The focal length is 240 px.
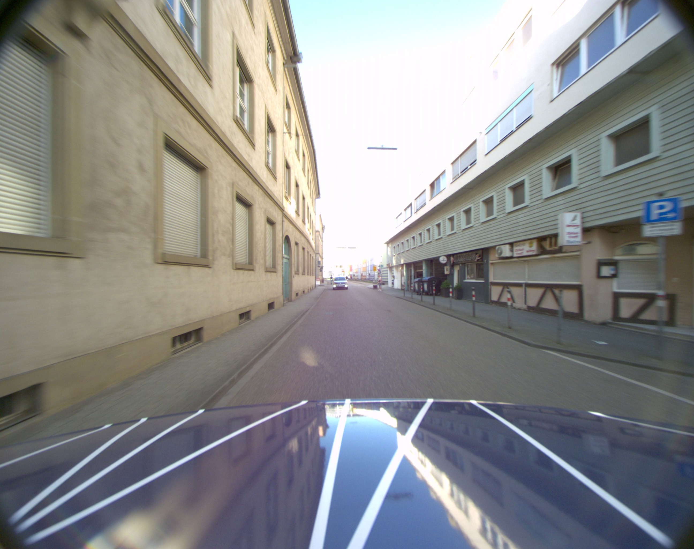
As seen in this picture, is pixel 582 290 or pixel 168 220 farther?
pixel 582 290

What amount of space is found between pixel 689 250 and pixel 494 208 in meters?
6.33

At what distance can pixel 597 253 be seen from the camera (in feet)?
23.6

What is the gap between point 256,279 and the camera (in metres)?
8.63

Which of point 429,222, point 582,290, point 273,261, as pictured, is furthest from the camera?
point 429,222

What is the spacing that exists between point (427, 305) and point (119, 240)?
12.5m

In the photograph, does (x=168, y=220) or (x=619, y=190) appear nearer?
(x=168, y=220)

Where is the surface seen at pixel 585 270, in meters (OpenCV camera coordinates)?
(7.34, -0.22, 7.53)

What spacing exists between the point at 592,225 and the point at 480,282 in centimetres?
656

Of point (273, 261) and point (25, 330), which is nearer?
point (25, 330)

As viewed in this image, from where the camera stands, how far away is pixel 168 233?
4.60 metres

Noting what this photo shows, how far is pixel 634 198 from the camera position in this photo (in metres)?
6.09

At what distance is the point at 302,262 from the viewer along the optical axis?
19.0 meters

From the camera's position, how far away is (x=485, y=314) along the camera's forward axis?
10.2m

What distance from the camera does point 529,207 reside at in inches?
367

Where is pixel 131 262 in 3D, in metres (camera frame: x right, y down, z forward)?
(-3.19, -0.22, 3.60)

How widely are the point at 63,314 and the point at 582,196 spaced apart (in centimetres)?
1158

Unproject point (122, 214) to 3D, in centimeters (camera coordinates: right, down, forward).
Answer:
(-320, -89, 345)

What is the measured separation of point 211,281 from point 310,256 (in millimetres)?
19201

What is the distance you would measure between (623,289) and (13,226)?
12.3m

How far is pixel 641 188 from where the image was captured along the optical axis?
19.4 feet

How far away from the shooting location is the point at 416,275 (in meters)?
24.9

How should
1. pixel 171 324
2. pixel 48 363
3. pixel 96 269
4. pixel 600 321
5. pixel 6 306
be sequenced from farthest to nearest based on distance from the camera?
pixel 600 321, pixel 171 324, pixel 96 269, pixel 48 363, pixel 6 306
